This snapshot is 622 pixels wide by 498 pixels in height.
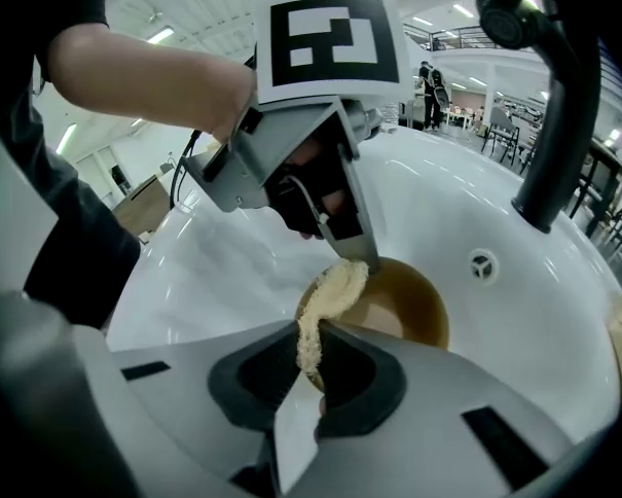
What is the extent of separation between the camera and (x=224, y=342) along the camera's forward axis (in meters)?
0.067

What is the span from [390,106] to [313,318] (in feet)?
1.013

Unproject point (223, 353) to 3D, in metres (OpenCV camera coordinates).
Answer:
(-0.041, 0.050, 0.061)

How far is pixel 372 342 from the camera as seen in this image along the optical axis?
6.7 cm

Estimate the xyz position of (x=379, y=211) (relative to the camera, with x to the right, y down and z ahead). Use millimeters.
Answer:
(91, -49, 191)

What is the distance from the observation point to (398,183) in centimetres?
16.0

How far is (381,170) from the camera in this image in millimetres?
175

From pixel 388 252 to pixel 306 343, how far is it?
5.65 inches

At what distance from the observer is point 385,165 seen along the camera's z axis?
171 millimetres

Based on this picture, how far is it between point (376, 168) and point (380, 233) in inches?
3.41

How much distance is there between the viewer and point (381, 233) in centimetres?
19.0

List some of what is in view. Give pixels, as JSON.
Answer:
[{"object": "bowl", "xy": [419, 305]}, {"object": "sponge", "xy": [329, 296]}]

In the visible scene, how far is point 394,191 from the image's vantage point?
0.166 meters

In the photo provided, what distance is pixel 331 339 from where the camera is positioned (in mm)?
80
